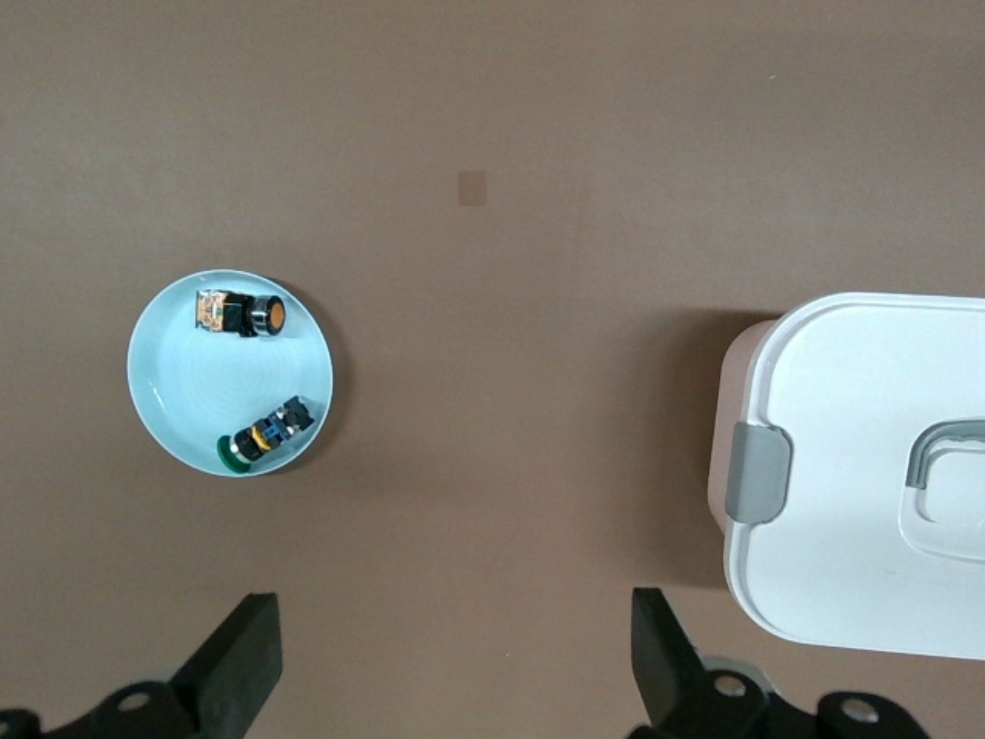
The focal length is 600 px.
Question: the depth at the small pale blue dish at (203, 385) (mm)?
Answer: ~542 mm.

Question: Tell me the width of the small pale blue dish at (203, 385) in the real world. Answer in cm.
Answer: ~18.2 cm.

